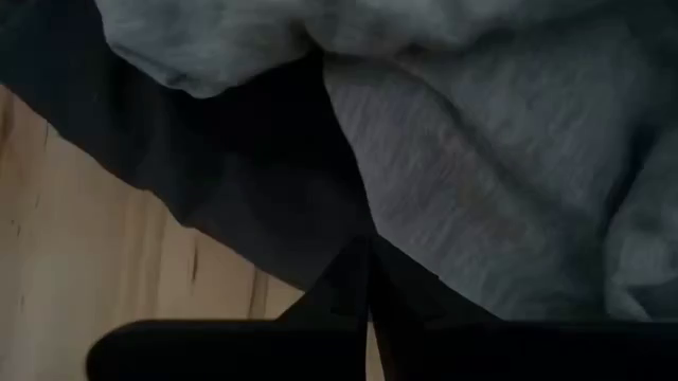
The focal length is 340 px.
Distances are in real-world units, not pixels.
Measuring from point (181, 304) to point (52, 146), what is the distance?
131 mm

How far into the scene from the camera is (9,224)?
0.697 feet

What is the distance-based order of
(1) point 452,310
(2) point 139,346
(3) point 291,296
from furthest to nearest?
(3) point 291,296
(1) point 452,310
(2) point 139,346

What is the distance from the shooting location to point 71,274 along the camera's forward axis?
0.686 feet

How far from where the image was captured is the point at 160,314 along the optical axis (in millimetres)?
206

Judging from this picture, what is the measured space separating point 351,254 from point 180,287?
0.160 metres

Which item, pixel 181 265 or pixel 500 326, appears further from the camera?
pixel 181 265

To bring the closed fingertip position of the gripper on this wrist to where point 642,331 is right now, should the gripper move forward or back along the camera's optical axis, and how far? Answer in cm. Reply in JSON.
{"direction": "back", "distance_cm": 7.4}

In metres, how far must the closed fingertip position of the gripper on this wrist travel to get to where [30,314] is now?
0.230

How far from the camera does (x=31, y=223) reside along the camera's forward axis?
212 millimetres

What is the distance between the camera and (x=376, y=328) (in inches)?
3.67

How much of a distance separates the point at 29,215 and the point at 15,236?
0.015 metres

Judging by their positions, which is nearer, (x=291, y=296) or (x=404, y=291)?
(x=404, y=291)

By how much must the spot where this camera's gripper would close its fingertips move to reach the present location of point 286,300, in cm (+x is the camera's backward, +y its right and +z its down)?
(-9.2, -4.3, 4.3)

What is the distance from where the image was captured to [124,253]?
0.688 ft

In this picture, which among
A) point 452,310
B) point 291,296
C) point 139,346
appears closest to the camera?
point 139,346

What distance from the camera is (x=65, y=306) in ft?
0.682

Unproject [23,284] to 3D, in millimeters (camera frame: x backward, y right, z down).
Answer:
(-209, -196, 56)

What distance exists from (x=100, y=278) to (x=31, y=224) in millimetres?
56

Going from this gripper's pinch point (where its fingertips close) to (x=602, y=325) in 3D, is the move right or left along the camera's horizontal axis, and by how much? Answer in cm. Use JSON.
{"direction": "right", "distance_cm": 1.7}

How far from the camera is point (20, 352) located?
0.672ft

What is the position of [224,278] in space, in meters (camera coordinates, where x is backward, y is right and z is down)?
(-0.206, -0.071, 0.051)

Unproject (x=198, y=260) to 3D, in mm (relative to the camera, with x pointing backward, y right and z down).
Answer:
(-208, -87, 41)

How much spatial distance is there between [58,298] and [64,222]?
0.047 metres

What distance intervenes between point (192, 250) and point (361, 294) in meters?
0.170

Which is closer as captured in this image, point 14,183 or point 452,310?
point 452,310

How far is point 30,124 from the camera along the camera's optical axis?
21.7 centimetres
